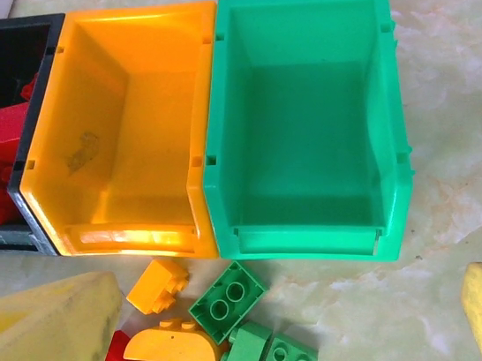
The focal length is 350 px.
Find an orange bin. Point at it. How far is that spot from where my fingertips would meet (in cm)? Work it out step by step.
Where the fingertips would meet: pixel (289, 284), depth ≈ 9.3 cm
Orange bin: pixel (110, 184), depth ≈ 29.4 cm
Forward = object depth - fingertip depth = 29.4 - 9.3 = 20.1 cm
Right of the fingertips ≈ -15.0 cm
Down from the fingertips ≈ -0.6 cm
Straight-line distance = √(forward² + right² + down²) = √(20.1² + (-15.0)² + (-0.6)²) = 25.1 cm
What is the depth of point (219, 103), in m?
0.221
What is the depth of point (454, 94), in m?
0.287
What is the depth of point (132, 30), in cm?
26.8
